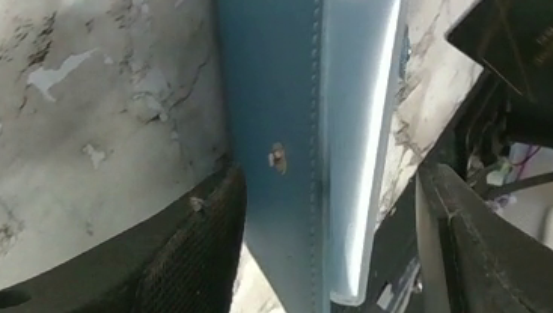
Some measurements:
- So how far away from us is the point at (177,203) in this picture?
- 119 mm
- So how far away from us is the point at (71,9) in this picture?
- 163 mm
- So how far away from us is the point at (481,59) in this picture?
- 233 mm
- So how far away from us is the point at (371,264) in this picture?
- 359 mm
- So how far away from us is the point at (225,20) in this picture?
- 198 mm
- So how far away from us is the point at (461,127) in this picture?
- 438 mm
